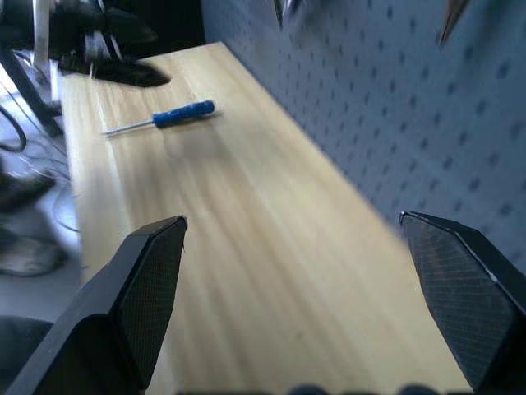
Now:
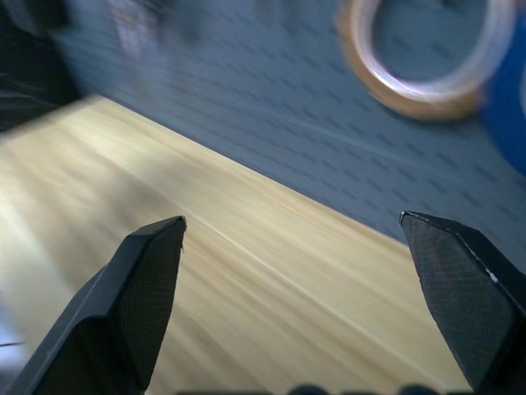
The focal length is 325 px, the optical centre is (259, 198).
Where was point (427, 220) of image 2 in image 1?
on the gripper
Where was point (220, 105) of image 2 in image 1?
[337, 101]
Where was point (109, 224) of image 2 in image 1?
[186, 186]
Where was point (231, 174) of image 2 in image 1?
[321, 177]
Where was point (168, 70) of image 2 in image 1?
[294, 42]
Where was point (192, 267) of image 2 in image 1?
[248, 266]
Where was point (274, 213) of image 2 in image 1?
[352, 240]
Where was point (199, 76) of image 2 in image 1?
[325, 61]
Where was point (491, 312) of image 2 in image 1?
on the gripper
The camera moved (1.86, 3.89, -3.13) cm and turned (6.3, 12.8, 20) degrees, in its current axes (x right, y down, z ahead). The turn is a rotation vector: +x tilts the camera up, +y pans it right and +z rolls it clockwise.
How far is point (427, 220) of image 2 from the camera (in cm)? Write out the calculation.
In image 1: it moves with the camera, so can't triangulate
Depth ≈ 9.1 cm
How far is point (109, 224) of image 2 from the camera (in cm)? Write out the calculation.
In image 1: (186, 186)
Lens distortion: small
Without the rotation = (186, 186) rotated by (-6.3, -12.8, -20) degrees = (112, 263)
Parallax in y = 263 − 224 = 39 px
Pixels from centre = 263 − 198 = 65 px
Depth = (focal length × move down − pixels from centre × move ahead) ÷ parallax = (325 × 3.89 − 65 × (-3.13)) ÷ 39 = (1264.25 − (-203.45)) ÷ 39 = 1467.7 ÷ 39 = 37.6 cm
